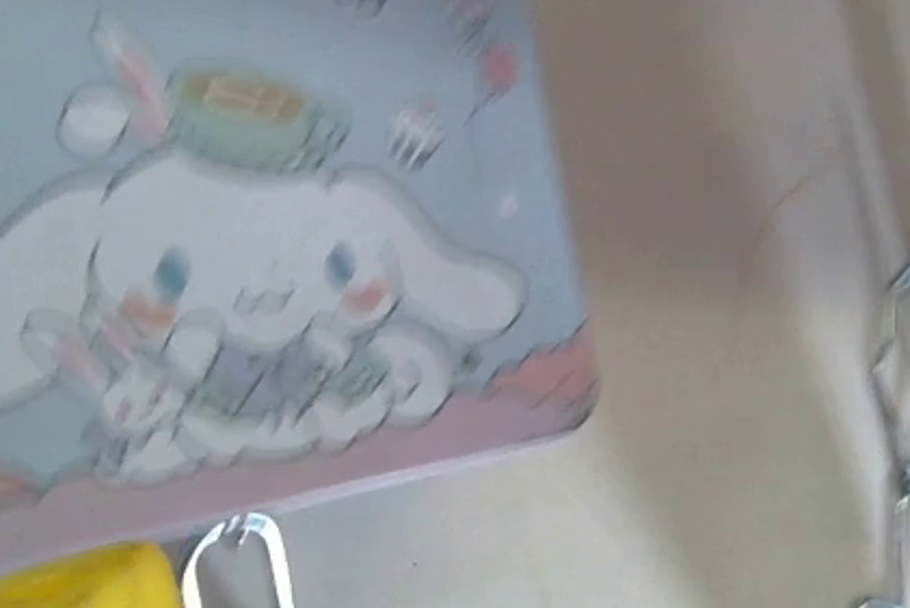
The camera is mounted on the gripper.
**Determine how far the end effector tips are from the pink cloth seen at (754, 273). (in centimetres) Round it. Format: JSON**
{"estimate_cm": null}

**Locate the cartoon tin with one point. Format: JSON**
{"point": [184, 226]}

